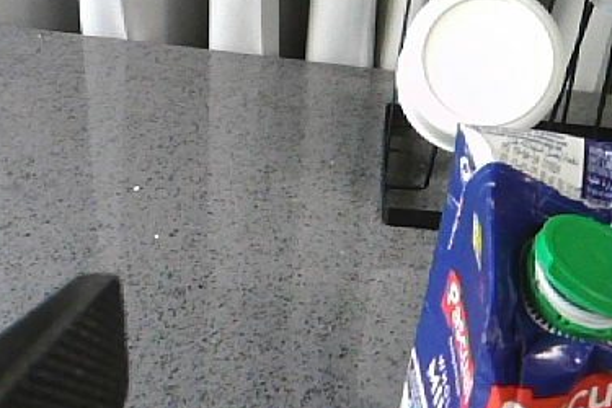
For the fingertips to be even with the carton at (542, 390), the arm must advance 57 millimetres.
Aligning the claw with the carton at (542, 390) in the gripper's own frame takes 34 millimetres to the right and 56 millimetres down.
